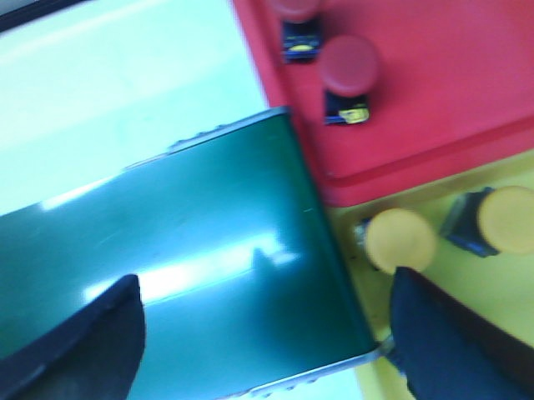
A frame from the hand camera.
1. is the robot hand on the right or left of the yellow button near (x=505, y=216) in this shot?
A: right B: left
B
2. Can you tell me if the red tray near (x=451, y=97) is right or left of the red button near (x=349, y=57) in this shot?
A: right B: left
A
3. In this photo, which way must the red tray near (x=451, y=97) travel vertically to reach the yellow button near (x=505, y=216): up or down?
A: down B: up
A
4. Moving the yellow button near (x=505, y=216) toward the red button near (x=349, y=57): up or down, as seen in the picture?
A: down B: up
B
